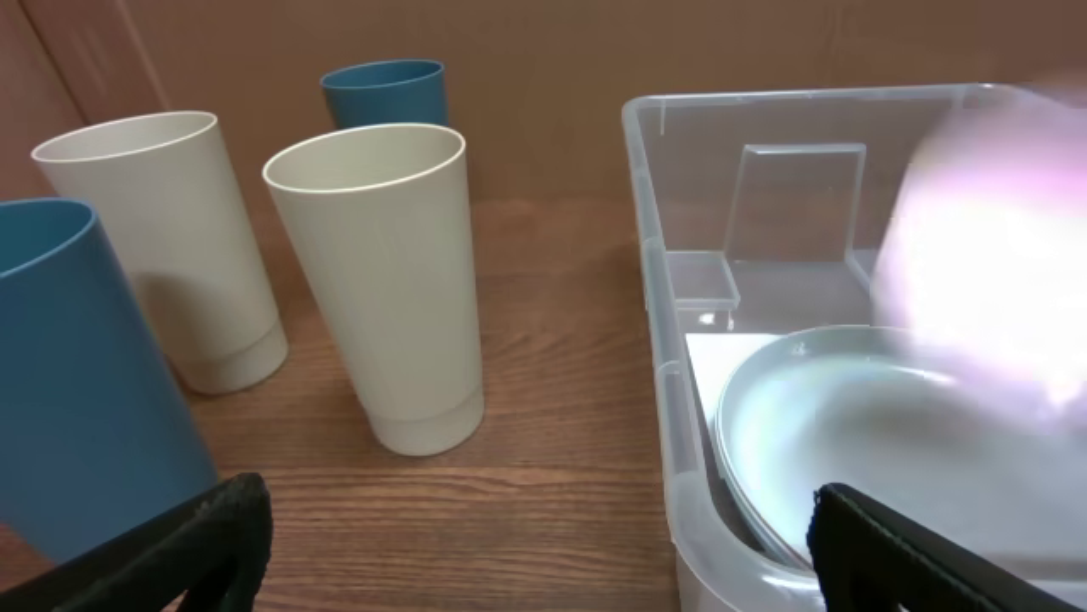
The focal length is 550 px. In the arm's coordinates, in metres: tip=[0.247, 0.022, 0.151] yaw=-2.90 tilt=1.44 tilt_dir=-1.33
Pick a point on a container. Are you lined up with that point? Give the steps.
Container: at (768, 169)
Spot straight below the gripper: below the picture
Offset right in the picture ≈ 0.169 m
Offset up in the picture ≈ 0.352 m
Picture right, in the arm's axes = (cos(yaw), sin(yaw)) = (cos(-2.90), sin(-2.90)) = (-0.971, -0.239)
Picture up, in the arm's axes = (-sin(yaw), cos(yaw)) = (0.239, -0.971)
Move = offset right · picture right + offset up · picture up = 0.169 · (-0.971, -0.239) + 0.352 · (0.239, -0.971) = (-0.080, -0.382) m
Target = tip + move = (0.247, 0.022) + (-0.080, -0.382) = (0.167, -0.360) m
Distance to move = √((-0.080)² + (-0.382)²) = 0.390 m
Lined up (within 0.02 m)? 0.390 ≥ 0.02, so no
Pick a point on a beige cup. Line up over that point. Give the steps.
Beige cup: at (398, 288)
Spot straight below the gripper: below the picture
Offset right in the picture ≈ -0.067 m
Offset up in the picture ≈ 0.146 m
Picture right, in the arm's axes = (cos(yaw), sin(yaw)) = (cos(-2.90), sin(-2.90)) = (-0.971, -0.239)
Picture up, in the arm's axes = (-sin(yaw), cos(yaw)) = (0.239, -0.971)
Move = offset right · picture right + offset up · picture up = -0.067 · (-0.971, -0.239) + 0.146 · (0.239, -0.971) = (0.100, -0.126) m
Target = tip + move = (0.247, 0.022) + (0.100, -0.126) = (0.347, -0.104) m
Distance to move = √(0.100² + (-0.126)²) = 0.161 m
Already lined up (within 0.02 m)? 0.161 ≥ 0.02, so no
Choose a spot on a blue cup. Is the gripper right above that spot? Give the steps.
Blue cup: at (104, 453)
Spot straight below the gripper: below the picture
Offset right in the picture ≈ -0.181 m
Offset up in the picture ≈ 0.090 m
Picture right, in the arm's axes = (cos(yaw), sin(yaw)) = (cos(-2.90), sin(-2.90)) = (-0.971, -0.239)
Picture up, in the arm's axes = (-sin(yaw), cos(yaw)) = (0.239, -0.971)
Move = offset right · picture right + offset up · picture up = -0.181 · (-0.971, -0.239) + 0.090 · (0.239, -0.971) = (0.197, -0.044) m
Target = tip + move = (0.247, 0.022) + (0.197, -0.044) = (0.444, -0.022) m
Distance to move = √(0.197² + (-0.044)²) = 0.202 m
Lined up (within 0.02 m)? 0.202 ≥ 0.02, so no
